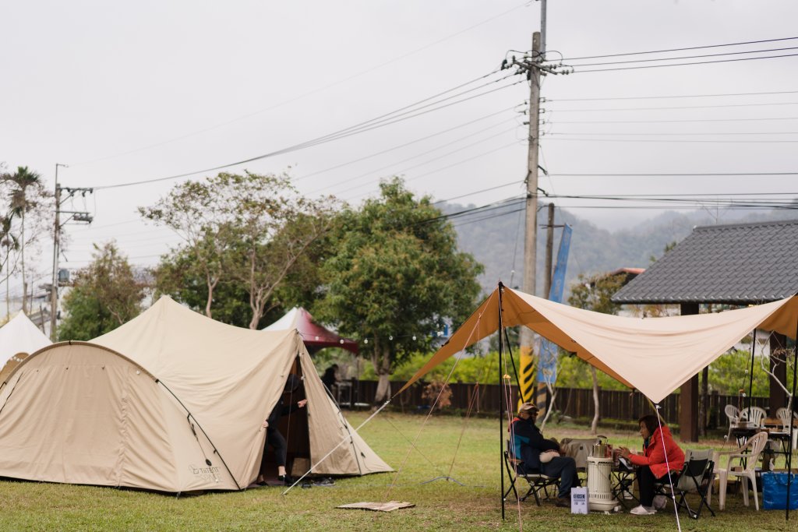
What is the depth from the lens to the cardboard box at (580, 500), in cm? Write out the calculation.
Edge pixels: (579, 486), (579, 514)
True span parallel to the image plane ≈ 29.4 cm
Span in the image = 514 - 486 = 28 px
Focal length ≈ 920 px
Depth = focal length × true span / span in the image = 920 × 29.4 / 28 = 966.0 cm
